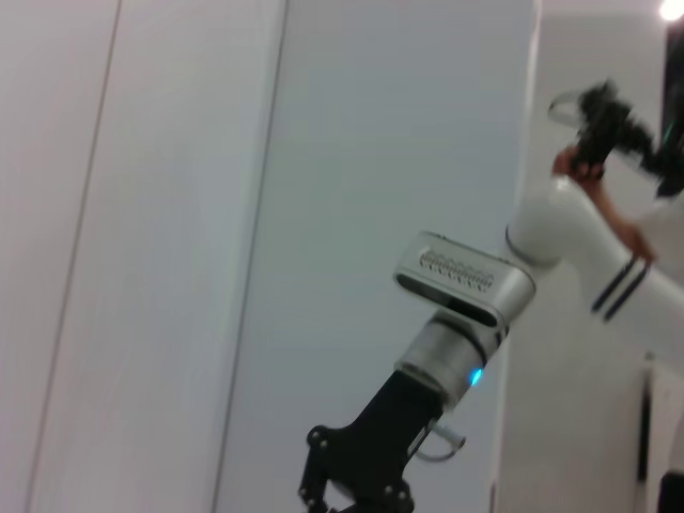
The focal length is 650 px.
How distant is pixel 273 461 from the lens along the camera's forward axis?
942mm

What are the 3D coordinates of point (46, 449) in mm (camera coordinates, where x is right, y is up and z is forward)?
(-268, -176, 611)

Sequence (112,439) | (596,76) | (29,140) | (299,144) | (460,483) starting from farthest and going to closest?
1. (596,76)
2. (299,144)
3. (460,483)
4. (112,439)
5. (29,140)

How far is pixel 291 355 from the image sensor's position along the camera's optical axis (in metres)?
0.960

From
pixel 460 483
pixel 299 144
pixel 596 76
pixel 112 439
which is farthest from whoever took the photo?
pixel 596 76

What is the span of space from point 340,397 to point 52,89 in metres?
0.557

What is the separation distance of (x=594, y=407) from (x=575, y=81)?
1.017 metres

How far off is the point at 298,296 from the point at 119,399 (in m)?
0.330

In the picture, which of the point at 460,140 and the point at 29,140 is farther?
the point at 460,140

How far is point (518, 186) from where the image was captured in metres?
0.923

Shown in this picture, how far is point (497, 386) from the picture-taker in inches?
35.21

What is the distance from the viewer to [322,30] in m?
1.022

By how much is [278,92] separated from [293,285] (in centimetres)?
30.7

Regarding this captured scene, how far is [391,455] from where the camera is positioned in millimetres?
502

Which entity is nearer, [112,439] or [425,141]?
[112,439]

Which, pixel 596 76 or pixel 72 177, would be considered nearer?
pixel 72 177

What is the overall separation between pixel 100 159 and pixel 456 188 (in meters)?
0.497

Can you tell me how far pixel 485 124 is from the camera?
94.0 centimetres

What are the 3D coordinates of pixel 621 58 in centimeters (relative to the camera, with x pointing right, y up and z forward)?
(89.7, 63.4, 206.1)

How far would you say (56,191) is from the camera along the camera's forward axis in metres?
0.595

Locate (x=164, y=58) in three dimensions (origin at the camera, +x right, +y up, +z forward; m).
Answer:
(-0.194, 0.229, 0.743)

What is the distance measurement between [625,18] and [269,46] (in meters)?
1.538

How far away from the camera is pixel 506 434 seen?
178.2 centimetres
